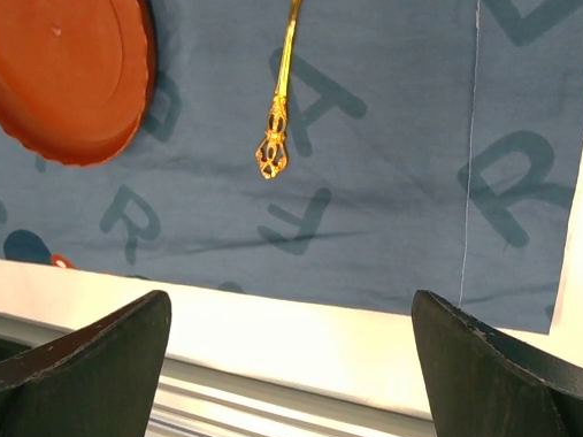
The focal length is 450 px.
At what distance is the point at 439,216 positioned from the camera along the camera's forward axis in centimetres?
25.0

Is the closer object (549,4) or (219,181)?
(549,4)

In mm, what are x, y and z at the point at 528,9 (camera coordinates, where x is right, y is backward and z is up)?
(105, -198, 92)

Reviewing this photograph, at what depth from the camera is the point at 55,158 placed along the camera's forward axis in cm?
32.8

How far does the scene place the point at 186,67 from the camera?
10.79 inches

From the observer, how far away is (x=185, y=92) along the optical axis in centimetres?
28.2

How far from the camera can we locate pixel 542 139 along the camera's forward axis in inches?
8.47

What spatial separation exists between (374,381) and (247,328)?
0.103 metres

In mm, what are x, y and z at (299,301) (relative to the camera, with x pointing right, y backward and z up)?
(6, -315, -59)

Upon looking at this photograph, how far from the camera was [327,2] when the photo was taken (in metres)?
0.230

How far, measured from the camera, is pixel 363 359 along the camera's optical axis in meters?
0.316

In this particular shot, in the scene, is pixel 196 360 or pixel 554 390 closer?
pixel 554 390

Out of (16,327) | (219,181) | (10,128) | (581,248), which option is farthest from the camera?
(16,327)

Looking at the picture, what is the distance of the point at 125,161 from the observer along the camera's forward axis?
0.325 meters

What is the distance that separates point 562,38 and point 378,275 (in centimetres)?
15.7

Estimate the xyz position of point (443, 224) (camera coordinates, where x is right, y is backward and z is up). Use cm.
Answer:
(8.5, -25.1, -0.4)

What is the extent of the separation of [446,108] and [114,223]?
260 mm

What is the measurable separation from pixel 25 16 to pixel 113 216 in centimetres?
14.6

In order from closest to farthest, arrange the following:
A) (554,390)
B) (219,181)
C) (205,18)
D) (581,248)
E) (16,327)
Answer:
(554,390)
(581,248)
(205,18)
(219,181)
(16,327)

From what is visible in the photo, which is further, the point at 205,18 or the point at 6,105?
the point at 6,105

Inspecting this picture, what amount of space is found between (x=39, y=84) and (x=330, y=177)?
0.221 meters

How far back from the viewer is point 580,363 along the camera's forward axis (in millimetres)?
253

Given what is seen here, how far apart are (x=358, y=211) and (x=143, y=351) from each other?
0.567 feet
